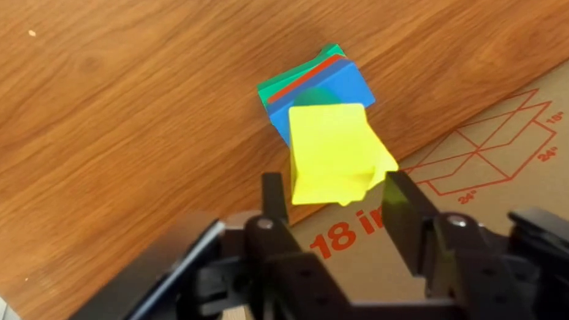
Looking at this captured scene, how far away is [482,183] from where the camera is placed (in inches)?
14.47

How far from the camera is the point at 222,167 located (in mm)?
402

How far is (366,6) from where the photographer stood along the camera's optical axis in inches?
14.60

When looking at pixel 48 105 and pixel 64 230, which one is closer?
pixel 48 105

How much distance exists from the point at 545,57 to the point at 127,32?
356 mm

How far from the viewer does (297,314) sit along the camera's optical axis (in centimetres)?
8.5

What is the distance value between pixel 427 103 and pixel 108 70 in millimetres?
276

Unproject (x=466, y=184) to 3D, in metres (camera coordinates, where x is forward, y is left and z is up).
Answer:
(0.377, -0.149, -0.020)

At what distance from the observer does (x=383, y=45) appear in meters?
0.382

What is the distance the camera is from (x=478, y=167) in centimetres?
38.1

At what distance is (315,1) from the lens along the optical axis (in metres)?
0.366

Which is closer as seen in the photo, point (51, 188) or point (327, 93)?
point (327, 93)

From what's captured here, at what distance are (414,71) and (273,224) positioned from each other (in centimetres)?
30.4

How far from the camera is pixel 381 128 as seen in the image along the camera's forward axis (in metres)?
0.403

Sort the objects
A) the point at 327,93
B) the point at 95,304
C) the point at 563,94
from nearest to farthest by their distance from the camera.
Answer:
1. the point at 95,304
2. the point at 327,93
3. the point at 563,94

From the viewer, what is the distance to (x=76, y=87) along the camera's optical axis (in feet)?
1.215

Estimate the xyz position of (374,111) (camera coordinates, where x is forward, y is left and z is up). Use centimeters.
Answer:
(39.8, -7.9, 4.3)

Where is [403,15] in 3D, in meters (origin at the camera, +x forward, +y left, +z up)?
(0.376, -0.099, 0.120)

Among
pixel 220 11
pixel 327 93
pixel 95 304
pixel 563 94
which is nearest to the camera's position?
pixel 95 304

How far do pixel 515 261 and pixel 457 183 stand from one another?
27.5 centimetres

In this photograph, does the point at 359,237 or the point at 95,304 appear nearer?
the point at 95,304

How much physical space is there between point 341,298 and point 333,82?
194 mm

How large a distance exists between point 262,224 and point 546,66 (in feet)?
1.226
